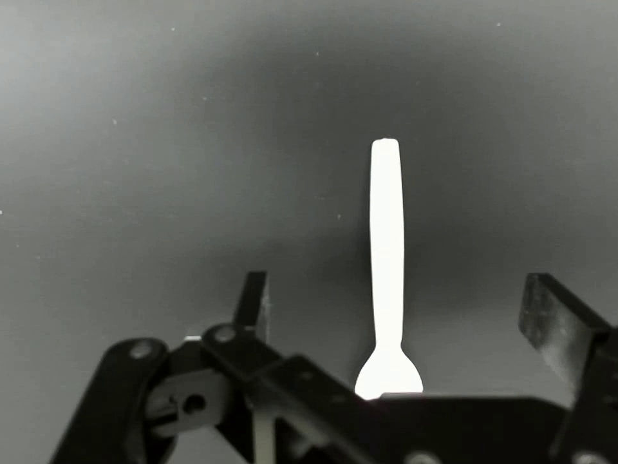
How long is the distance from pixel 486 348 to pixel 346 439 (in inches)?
6.56

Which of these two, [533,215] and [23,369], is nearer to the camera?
[533,215]

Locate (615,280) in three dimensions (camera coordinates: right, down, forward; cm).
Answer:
(13.5, 2.1, 20.9)

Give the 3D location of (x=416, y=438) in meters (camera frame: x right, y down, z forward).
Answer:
(0.017, 0.033, 0.075)

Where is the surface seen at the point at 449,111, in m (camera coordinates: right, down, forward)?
(0.053, -0.046, 0.179)

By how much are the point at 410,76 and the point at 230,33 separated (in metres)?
0.067

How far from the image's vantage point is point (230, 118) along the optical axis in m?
0.177

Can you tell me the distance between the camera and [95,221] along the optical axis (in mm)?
191

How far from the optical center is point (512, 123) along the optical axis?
0.182 m

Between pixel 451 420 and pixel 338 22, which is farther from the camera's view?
pixel 338 22

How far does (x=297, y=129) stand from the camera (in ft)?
0.590

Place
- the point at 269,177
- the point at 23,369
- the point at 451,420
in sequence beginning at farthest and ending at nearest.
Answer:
the point at 23,369 → the point at 269,177 → the point at 451,420

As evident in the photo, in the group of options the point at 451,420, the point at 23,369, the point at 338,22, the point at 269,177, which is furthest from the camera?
the point at 23,369

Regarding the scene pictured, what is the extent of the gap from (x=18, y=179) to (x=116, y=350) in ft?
0.371

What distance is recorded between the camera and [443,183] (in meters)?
0.190

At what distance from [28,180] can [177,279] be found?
0.069 metres

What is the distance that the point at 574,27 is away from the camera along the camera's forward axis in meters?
0.170

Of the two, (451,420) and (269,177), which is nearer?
(451,420)

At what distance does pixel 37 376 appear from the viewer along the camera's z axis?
0.218 metres

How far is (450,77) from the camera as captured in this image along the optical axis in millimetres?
175

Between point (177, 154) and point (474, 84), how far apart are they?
115mm

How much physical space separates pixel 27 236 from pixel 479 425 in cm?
18.3

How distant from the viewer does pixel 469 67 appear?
174mm
